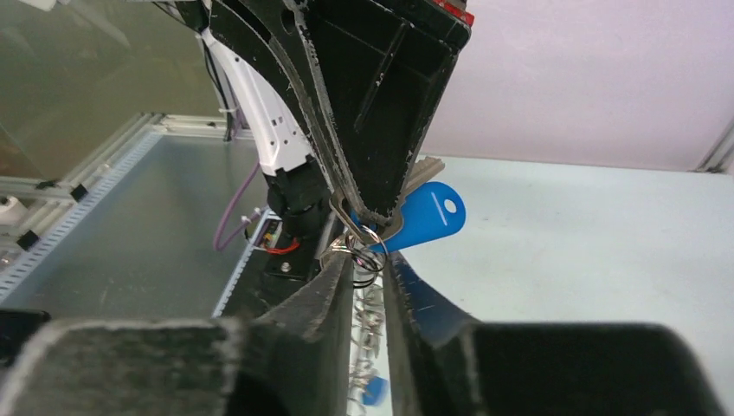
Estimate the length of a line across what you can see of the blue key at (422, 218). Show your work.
Physical size ≈ 1.9 cm
Opposite edges: (414, 189), (429, 240)
Apparent size = √((429 - 414)² + (240 - 189)²) = 53 px
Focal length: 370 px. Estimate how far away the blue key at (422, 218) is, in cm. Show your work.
Distance from the camera = focal length · physical size / apparent size = 370 · 1.9 / 53 = 13.3 cm
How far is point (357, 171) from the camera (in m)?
0.12
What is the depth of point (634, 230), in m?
0.61
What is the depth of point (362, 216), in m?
0.12
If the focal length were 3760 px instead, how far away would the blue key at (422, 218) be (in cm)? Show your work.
Distance from the camera = focal length · physical size / apparent size = 3760 · 1.9 / 53 = 134.8 cm
